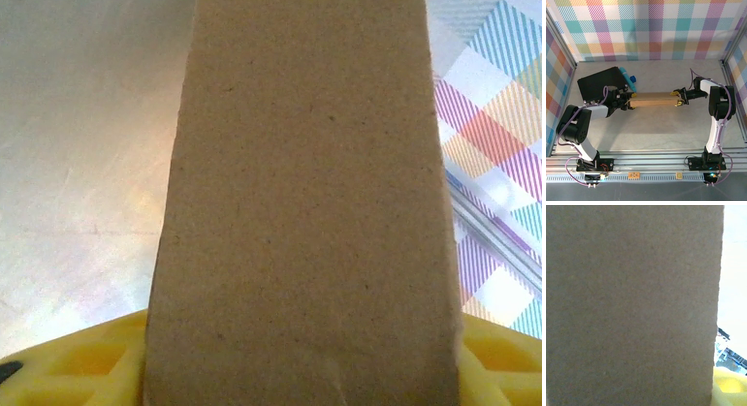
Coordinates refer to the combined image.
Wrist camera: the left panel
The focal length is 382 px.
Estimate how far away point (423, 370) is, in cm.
5.9
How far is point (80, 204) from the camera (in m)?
0.132
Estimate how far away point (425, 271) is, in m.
0.060
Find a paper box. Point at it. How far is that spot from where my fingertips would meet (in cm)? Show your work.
Where the fingertips would meet: pixel (287, 318), depth ≈ 9.3 cm
Paper box: pixel (305, 183), depth ≈ 6.4 cm
Ahead = object depth − fingertip depth = 6.4 − 9.3 = -2.9 cm
Right of the fingertips ≈ 0.3 cm
Down from the fingertips ≈ -3.4 cm
Total distance = √(ahead² + right² + down²) = √((-2.9)² + 0.3² + (-3.4)²) = 4.5 cm
